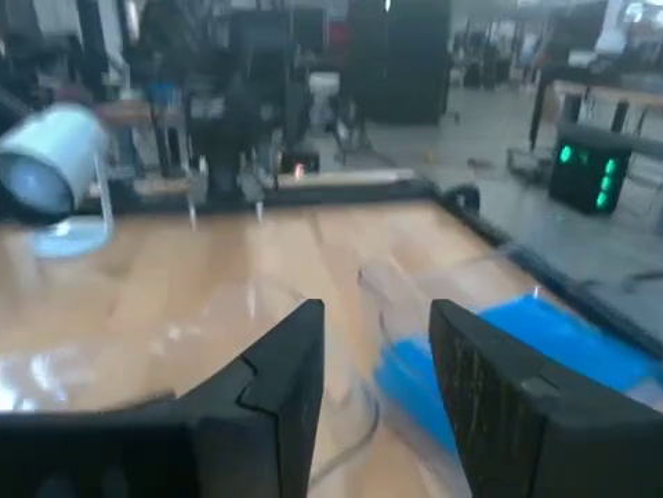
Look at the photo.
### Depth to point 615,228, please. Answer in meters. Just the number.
2.850

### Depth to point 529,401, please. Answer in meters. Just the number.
0.065

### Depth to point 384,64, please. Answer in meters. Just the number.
3.982

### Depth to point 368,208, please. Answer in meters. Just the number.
0.763

